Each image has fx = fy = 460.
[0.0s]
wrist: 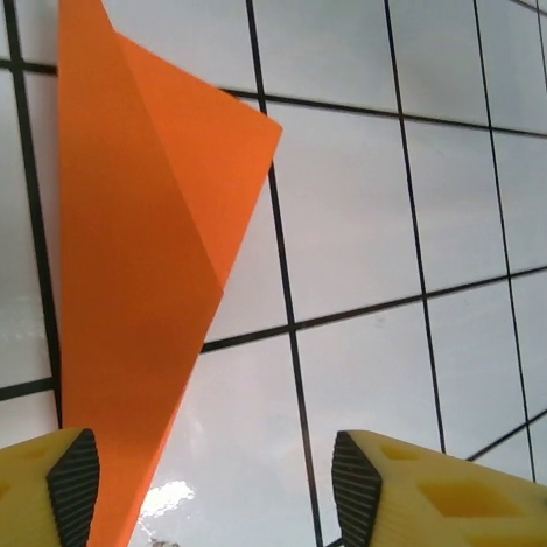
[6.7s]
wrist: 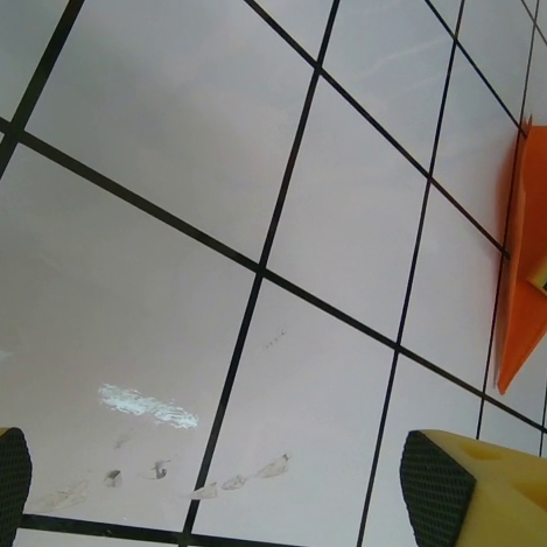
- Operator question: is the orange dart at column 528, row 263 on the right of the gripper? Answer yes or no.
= Yes
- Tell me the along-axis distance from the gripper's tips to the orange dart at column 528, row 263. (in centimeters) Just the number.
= 21.0
